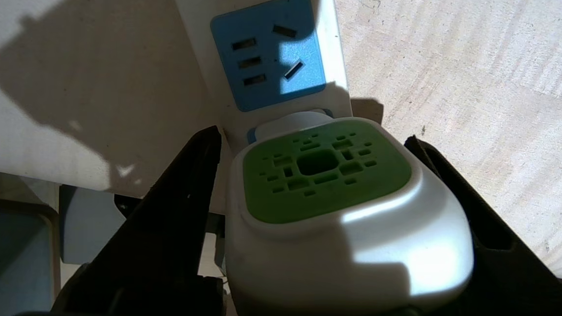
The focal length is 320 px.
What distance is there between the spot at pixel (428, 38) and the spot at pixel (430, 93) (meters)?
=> approx. 0.027m
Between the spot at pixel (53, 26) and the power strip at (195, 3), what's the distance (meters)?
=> approx. 0.070m
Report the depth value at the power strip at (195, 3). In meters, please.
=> approx. 0.101m
